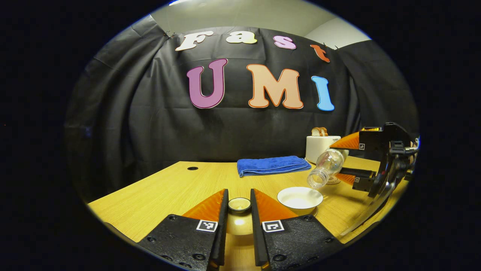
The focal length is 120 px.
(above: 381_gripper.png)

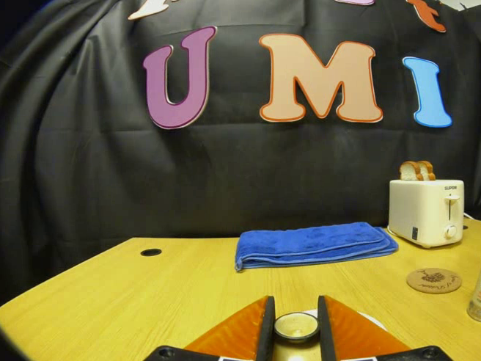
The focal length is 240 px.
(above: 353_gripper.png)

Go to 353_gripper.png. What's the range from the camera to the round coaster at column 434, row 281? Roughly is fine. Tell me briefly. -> 21 centimeters or so.
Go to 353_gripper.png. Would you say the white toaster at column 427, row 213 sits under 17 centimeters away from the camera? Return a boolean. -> false
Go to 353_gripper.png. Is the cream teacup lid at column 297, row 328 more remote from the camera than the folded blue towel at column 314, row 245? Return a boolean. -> false
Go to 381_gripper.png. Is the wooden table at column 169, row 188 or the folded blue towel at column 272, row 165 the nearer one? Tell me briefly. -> The wooden table sits closer.
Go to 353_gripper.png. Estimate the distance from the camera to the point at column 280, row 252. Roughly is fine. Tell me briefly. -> Estimated at 43 centimeters.
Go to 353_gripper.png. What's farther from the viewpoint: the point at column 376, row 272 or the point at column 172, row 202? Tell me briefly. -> The point at column 172, row 202 sits farther back.
